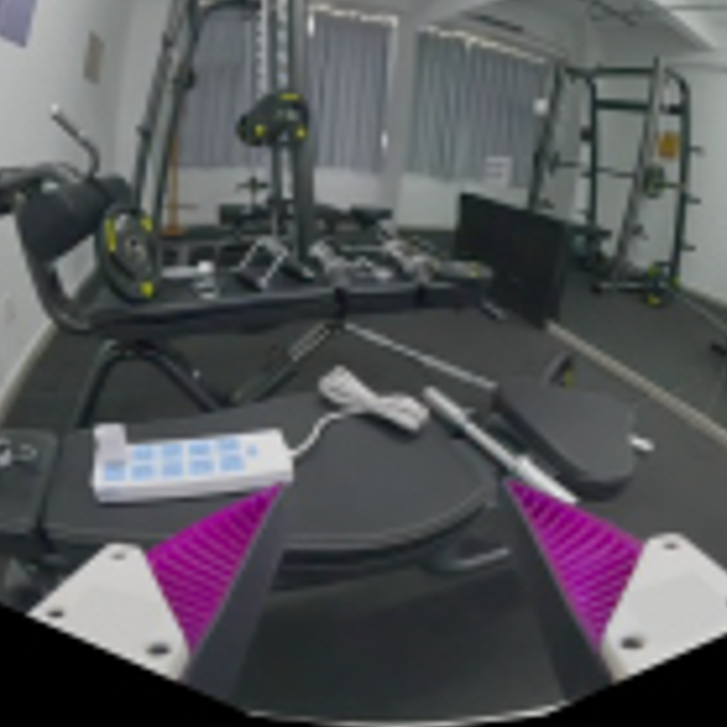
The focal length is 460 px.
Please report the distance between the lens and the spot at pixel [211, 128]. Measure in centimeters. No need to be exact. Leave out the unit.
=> 401
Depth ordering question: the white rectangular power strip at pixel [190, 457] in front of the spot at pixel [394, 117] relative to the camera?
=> Yep
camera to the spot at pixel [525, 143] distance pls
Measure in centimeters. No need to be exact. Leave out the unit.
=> 520
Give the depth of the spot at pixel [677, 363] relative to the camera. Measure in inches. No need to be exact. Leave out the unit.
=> 95
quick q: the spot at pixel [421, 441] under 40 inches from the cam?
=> Yep
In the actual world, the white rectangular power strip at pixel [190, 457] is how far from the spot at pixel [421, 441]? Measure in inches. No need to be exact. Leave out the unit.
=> 15
